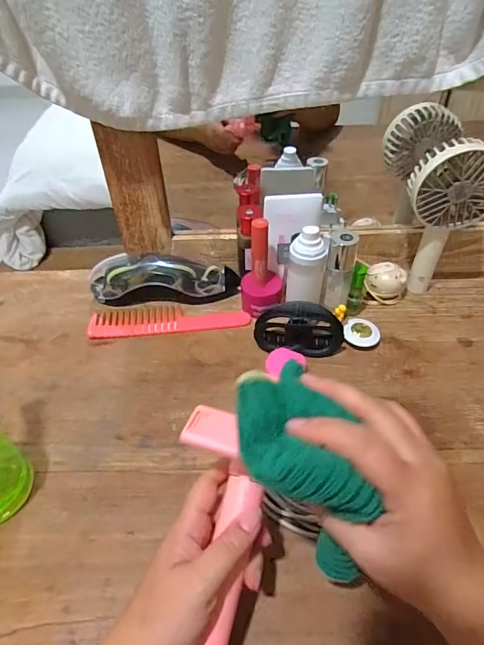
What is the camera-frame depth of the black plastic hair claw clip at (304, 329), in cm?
48.1
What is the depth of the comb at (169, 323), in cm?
52.7
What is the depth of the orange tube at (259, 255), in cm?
49.0
